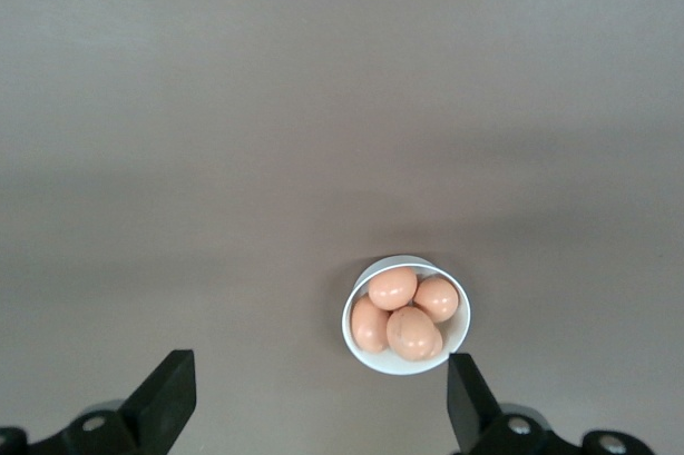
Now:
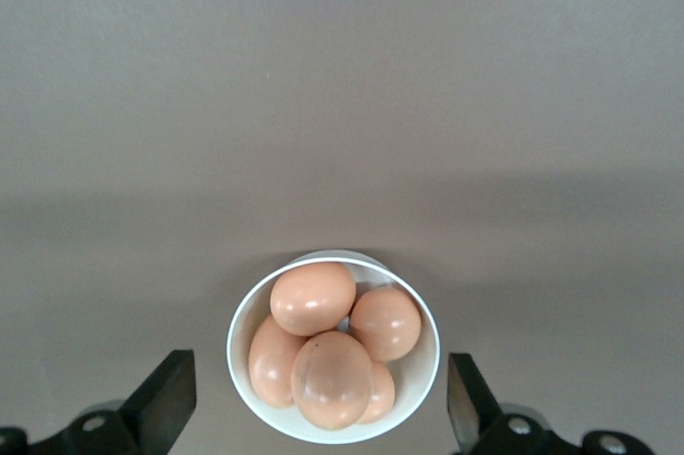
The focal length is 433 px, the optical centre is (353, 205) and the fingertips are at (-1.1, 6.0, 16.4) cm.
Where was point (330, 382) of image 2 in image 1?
[413, 335]
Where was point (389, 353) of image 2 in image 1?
[441, 317]
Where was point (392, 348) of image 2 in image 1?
[443, 314]
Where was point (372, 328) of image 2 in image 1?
[430, 304]
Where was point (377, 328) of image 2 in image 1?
[433, 304]
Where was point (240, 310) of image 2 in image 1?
[351, 298]
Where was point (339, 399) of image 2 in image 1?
[418, 344]
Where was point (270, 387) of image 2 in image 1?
[368, 341]
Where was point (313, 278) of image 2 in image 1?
[393, 277]
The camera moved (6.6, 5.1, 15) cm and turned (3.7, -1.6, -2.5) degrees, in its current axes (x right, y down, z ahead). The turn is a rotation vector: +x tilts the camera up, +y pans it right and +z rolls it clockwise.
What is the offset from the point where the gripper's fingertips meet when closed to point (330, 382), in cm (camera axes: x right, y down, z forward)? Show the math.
In image 1: (413, 335)
Lens distortion: small
Corrected for the turn = (413, 335) rotated by (-3.7, 1.6, 2.5) degrees = (420, 370)
Shift in x = 420 - 330 = 90 px
Pixels from centre = 420 - 353 = 67 px
Depth = (focal length × move right - pixels from centre × move ahead) / shift = (433 × 6.6 - 67 × 15) / 90 = (2857.8 - 1005) / 90 = 1852.8 / 90 = 20.6 cm
Right of the camera = (x - centre x) × depth / focal length = (330 - 353) × 20.6 / 433 = -1.1 cm
Down from the camera = (y - centre y) × depth / focal length = (382 - 205) × 20.6 / 433 = 8.4 cm
Offset = (right, down, depth) - fingertips = (-1.1, 8.4, 20.6) - (-1.1, 6.0, 16.4) = (0.0, 2.4, 4.2) cm
Between the fingers? no
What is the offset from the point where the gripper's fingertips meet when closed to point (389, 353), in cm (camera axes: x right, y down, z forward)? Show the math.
In image 1: (441, 317)
Lens distortion: small
Corrected for the turn = (441, 317) rotated by (-3.7, 1.6, 2.5) degrees = (450, 352)
Shift in x = 450 - 389 = 61 px
Pixels from centre = 450 - 353 = 97 px
Depth = (focal length × move right - pixels from centre × move ahead) / shift = (433 × 6.6 - 97 × 15) / 61 = (2857.8 - 1455) / 61 = 1402.8 / 61 = 23.0 cm
Right of the camera = (x - centre x) × depth / focal length = (389 - 353) × 23.0 / 433 = 1.9 cm
Down from the camera = (y - centre y) × depth / focal length = (353 - 205) × 23.0 / 433 = 7.9 cm
Offset = (right, down, depth) - fingertips = (1.9, 7.9, 23.0) - (-1.1, 6.0, 16.4) = (3.0, 1.9, 6.6) cm
Between the fingers? no
